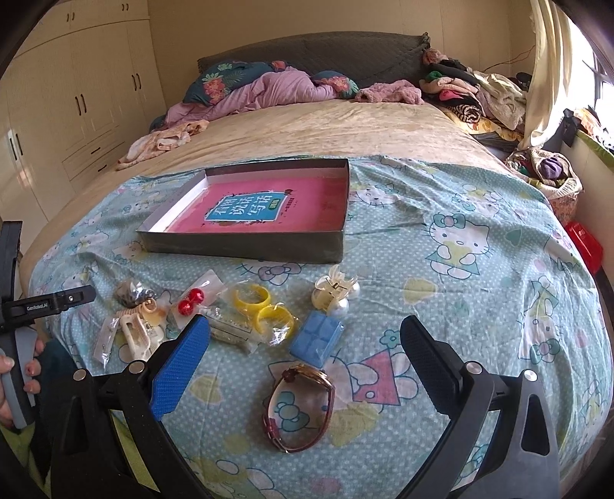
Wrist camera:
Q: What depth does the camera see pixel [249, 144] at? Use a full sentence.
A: Pixel [249, 144] lies at roughly 66 cm from the camera.
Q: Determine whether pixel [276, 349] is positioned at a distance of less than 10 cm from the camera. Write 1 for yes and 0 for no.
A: 0
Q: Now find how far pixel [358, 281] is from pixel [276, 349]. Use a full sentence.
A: Measured in 3D, the distance from pixel [276, 349] to pixel [358, 281] is 11 cm.
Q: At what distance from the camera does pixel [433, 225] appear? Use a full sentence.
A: In camera coordinates, pixel [433, 225] has a depth of 27 cm.
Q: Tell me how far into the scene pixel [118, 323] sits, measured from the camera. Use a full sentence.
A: The distance between the camera and pixel [118, 323] comes out to 21 cm.
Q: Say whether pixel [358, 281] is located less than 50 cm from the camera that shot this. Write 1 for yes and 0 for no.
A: 1
